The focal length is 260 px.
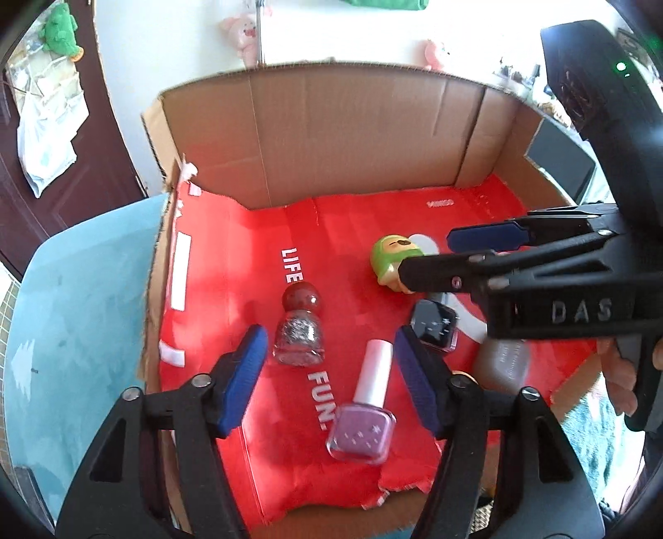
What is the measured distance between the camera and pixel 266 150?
18.9 centimetres

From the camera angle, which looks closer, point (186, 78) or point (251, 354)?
point (251, 354)

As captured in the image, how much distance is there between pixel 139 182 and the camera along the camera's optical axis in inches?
39.27

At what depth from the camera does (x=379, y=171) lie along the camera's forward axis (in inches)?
9.33

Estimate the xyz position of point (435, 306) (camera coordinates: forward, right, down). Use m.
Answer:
(0.161, 0.071, 0.028)

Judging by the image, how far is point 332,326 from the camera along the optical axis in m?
0.175

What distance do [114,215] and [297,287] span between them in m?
0.280

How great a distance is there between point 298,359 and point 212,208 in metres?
0.140

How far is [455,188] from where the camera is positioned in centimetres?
27.1

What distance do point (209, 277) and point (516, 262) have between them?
6.89 inches

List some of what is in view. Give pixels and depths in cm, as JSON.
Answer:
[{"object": "shallow cardboard box", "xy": [352, 137], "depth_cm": 19.9}, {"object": "round dark red cap", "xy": [302, 298], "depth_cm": 16.3}, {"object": "white cap", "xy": [374, 373], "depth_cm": 13.9}]

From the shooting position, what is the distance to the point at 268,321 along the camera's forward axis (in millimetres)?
173

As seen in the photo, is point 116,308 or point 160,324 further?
point 116,308

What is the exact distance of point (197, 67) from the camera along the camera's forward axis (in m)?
0.665

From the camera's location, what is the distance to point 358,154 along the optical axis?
0.215 meters

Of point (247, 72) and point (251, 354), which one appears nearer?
point (251, 354)

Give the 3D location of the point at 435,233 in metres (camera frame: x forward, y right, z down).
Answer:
(0.232, 0.103, -0.030)

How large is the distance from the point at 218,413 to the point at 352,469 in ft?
0.349
